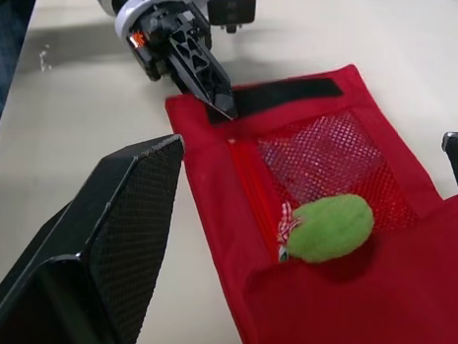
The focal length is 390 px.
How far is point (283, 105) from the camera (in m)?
0.33
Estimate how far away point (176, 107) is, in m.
0.32
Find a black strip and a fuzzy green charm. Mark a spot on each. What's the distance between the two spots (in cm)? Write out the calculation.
Black strip: pixel (257, 99), depth ~ 33.4 cm
Fuzzy green charm: pixel (336, 224), depth ~ 22.6 cm
Offset in the image plane ~ 9.6 cm
Depth offset = 33.4 - 22.6 = 10.8 cm
Total distance = sqrt(offset in the image plane**2 + depth offset**2) = sqrt(9.6**2 + 10.8**2) = 14.4 cm
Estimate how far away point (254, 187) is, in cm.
27.8
